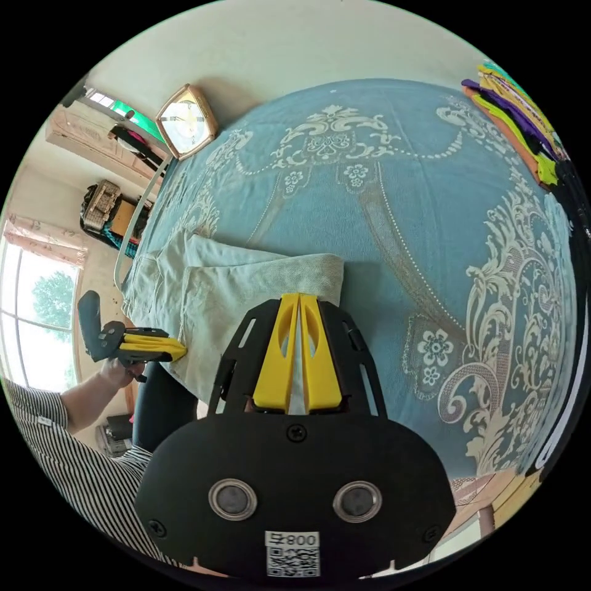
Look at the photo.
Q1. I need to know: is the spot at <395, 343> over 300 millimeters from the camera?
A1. No.

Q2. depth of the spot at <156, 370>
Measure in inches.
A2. 12.6 inches.

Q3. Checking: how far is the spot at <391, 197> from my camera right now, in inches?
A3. 7.5 inches.

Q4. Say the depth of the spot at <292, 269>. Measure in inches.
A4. 8.1 inches.

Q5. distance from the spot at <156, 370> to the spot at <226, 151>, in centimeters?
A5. 70.3 centimeters.

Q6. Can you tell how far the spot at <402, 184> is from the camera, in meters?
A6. 0.186 meters.

